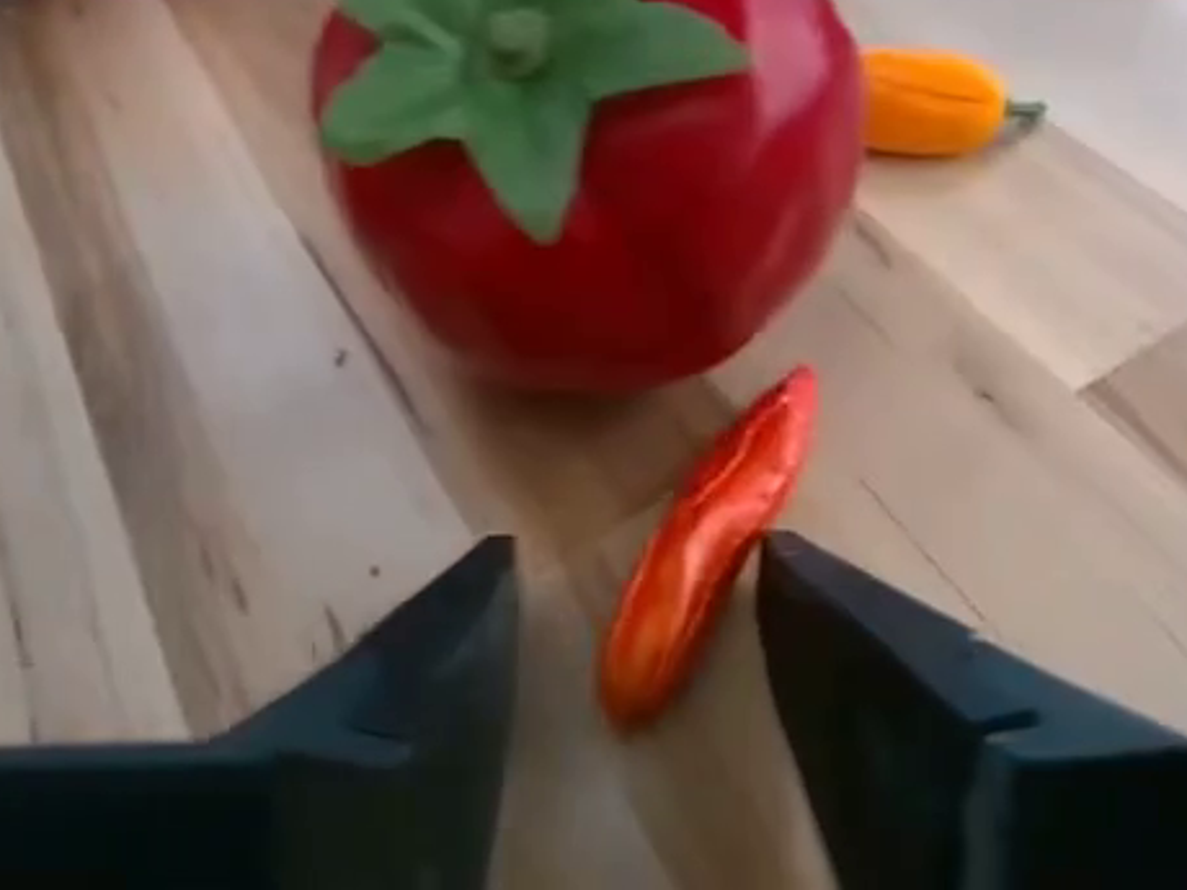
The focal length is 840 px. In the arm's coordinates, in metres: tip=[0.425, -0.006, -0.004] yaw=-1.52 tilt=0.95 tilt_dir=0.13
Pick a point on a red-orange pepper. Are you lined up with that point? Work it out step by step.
Red-orange pepper: at (741, 481)
Going straight down, the gripper lands at: (656, 571)
Error right in the image ~ 0.013 m
Error up in the image ~ 0.010 m
Image right, in the arm's axes = (cos(yaw), sin(yaw)) = (cos(-1.52), sin(-1.52)) = (0.051, -0.999)
Image up, in the arm's axes = (-sin(yaw), cos(yaw)) = (0.999, 0.051)
Move = error right * image right + error up * image up = 0.013 * (0.051, -0.999) + 0.010 * (0.999, 0.051) = (0.011, -0.012) m
Goal = tip + move = (0.425, -0.006) + (0.011, -0.012) = (0.436, -0.018) m
Distance to move = sqrt(0.011**2 + (-0.012)**2) = 0.016 m
Lined up (within 0.02 m)? 0.016 < 0.02, so yes
